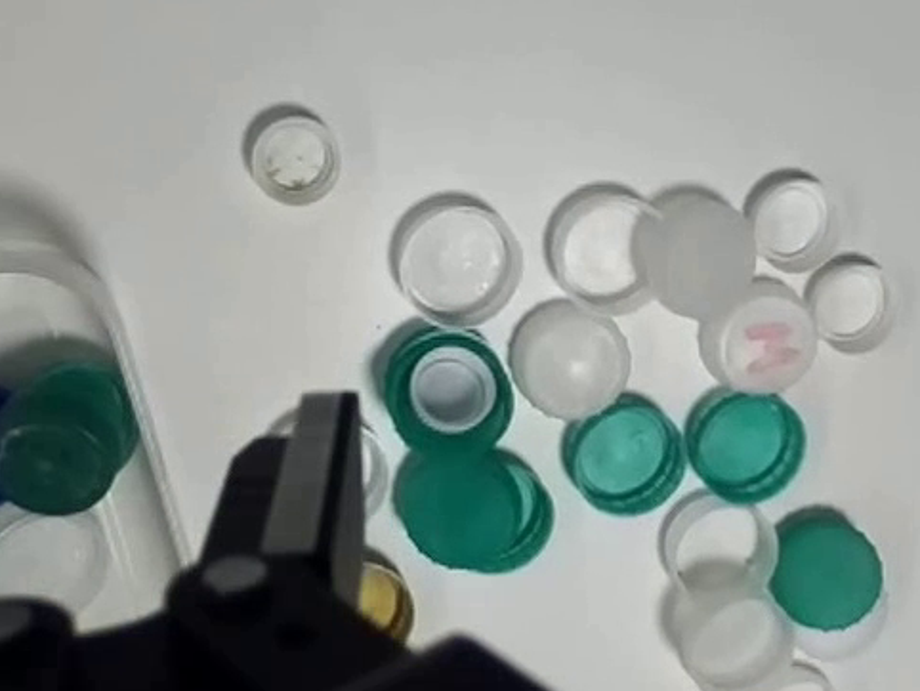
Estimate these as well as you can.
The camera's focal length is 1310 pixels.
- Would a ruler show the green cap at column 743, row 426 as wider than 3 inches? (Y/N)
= N
